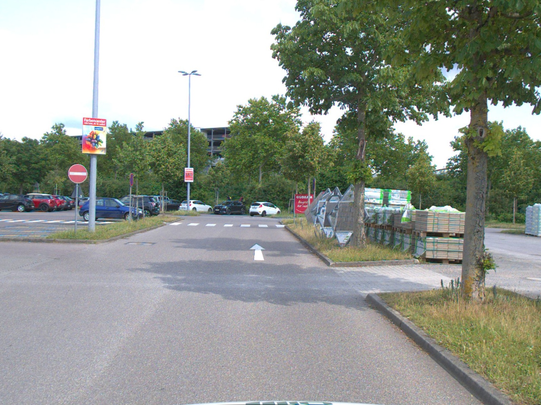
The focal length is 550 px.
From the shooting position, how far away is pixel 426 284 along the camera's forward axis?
9871 millimetres

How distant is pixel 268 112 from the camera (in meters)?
74.6

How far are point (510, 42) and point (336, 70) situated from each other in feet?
22.9

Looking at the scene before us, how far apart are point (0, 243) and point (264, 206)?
39.7 metres

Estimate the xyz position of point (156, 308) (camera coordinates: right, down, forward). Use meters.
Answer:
(-1.56, 1.39, 7.46)

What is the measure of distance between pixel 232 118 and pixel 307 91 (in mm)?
62555

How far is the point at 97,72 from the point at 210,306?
14147 millimetres

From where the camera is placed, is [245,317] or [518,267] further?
[518,267]

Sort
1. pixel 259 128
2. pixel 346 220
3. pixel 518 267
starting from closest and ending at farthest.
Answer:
pixel 518 267, pixel 346 220, pixel 259 128

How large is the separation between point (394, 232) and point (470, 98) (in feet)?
30.7

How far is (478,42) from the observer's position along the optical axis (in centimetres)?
657

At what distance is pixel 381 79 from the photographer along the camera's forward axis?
12.4 meters

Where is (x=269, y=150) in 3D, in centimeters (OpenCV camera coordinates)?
(-10, -674, 7349)

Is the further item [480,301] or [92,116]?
[92,116]

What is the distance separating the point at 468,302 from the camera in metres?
6.71

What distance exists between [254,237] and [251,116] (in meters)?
55.5

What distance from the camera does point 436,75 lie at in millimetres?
8852

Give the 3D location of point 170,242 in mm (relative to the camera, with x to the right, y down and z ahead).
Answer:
(-3385, 1290, 18479)

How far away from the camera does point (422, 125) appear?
16031 millimetres

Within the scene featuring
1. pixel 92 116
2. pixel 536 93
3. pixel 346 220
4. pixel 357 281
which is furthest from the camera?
pixel 92 116

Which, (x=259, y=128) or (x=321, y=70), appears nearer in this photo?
(x=321, y=70)

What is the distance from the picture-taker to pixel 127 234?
68.2 ft

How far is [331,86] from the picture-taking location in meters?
13.9
